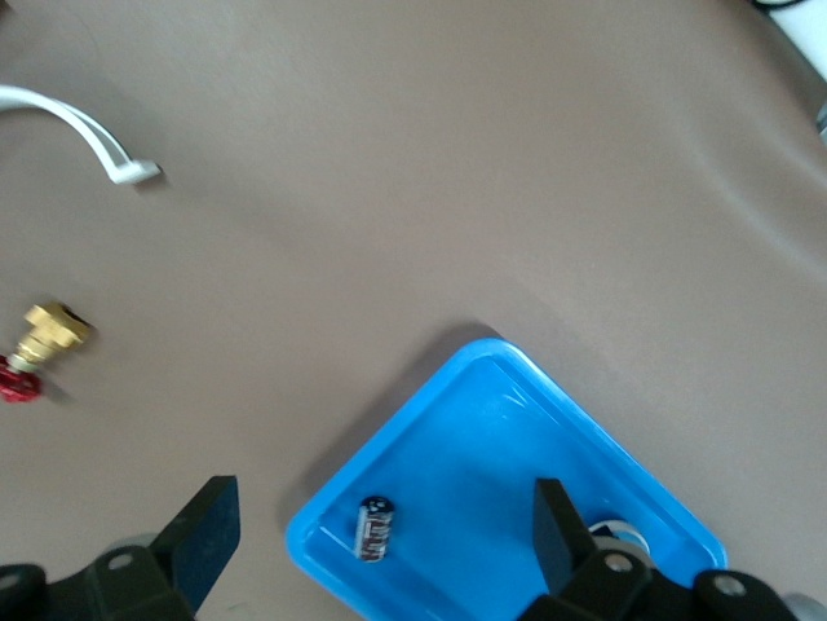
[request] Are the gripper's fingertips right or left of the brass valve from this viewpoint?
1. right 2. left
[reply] 1
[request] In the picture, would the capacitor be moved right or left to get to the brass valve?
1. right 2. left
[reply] 2
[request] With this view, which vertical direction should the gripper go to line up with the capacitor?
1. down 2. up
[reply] 1
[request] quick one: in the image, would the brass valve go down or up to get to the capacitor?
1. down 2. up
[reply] 1
